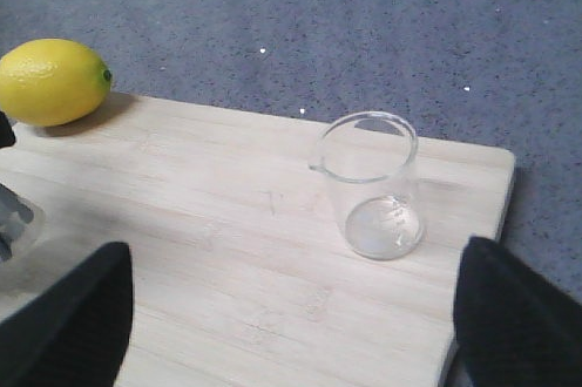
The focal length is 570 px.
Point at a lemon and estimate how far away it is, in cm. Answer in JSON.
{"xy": [52, 82], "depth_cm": 40.6}
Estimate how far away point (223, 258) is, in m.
0.31
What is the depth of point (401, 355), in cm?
25.1
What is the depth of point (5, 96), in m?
0.41
